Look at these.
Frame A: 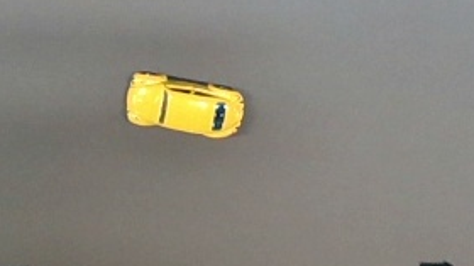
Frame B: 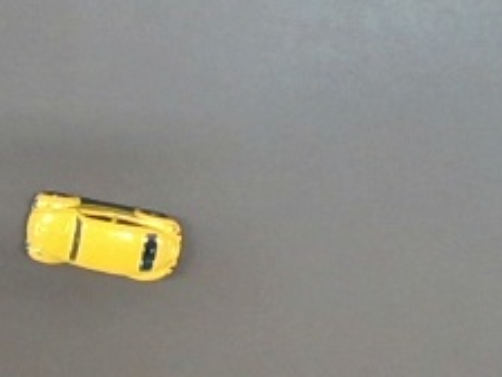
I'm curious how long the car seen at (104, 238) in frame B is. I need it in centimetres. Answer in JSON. {"result_cm": 10.7}
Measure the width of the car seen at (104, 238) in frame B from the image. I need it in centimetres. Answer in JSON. {"result_cm": 4.5}
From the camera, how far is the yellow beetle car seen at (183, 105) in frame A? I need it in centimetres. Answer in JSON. {"result_cm": 57.4}
